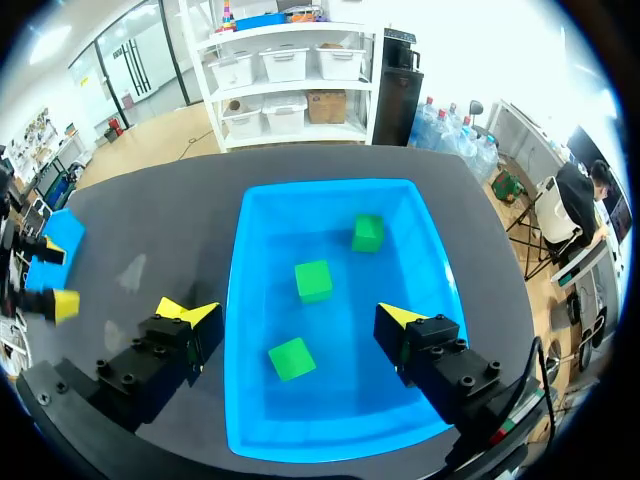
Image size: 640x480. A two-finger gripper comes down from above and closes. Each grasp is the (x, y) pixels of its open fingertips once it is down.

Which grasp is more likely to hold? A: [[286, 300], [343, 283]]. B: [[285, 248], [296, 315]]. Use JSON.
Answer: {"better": "A", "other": "blocked"}

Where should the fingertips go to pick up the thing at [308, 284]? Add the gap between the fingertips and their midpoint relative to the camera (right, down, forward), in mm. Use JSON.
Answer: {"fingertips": [[288, 293], [339, 281]], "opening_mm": 52, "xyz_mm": [7, 53, 204]}

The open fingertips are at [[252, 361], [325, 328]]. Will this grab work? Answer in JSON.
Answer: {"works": false, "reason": "blocked"}

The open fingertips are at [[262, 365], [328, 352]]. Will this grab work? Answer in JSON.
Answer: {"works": false, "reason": "blocked"}

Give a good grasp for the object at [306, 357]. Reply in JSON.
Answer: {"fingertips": [[293, 333], [296, 386]]}

